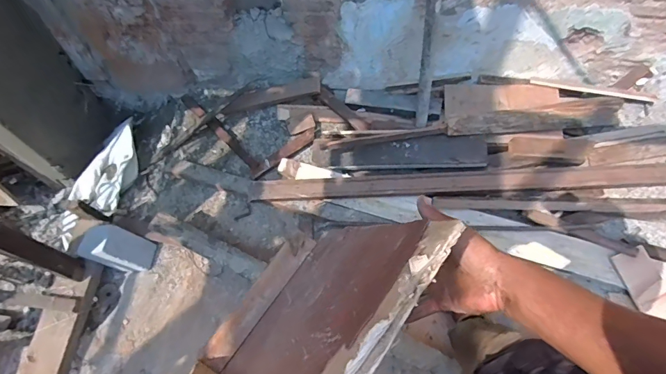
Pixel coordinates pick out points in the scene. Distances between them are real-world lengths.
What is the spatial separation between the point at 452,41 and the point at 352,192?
60.9 cm

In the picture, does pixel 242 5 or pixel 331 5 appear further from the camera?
pixel 242 5

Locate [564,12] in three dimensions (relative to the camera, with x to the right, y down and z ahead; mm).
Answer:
(695, -524, 1207)

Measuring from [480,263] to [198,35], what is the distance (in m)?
1.37

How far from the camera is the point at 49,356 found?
49.75 inches

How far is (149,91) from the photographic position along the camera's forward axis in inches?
68.29

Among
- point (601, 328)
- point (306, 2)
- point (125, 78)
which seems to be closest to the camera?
point (601, 328)

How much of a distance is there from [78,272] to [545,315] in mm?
1419

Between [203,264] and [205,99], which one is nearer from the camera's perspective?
[203,264]

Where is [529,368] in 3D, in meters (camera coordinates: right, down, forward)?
(0.261, 0.241, 0.536)

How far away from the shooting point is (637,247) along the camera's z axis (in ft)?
4.17

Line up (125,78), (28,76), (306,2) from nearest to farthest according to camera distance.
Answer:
(306,2) → (28,76) → (125,78)

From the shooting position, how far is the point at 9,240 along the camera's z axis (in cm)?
107.4

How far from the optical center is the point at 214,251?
1.29 metres

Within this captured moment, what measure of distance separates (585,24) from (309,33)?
2.886ft

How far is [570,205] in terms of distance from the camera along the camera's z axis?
131.5 centimetres

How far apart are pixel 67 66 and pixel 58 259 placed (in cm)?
80.2

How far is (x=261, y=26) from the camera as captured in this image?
4.737ft

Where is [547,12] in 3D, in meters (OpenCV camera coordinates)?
(0.651, -0.531, 1.223)

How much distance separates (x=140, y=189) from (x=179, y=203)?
0.710 feet

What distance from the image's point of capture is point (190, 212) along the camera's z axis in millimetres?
1515

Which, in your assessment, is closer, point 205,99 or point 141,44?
point 141,44

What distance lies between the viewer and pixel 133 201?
1601 millimetres
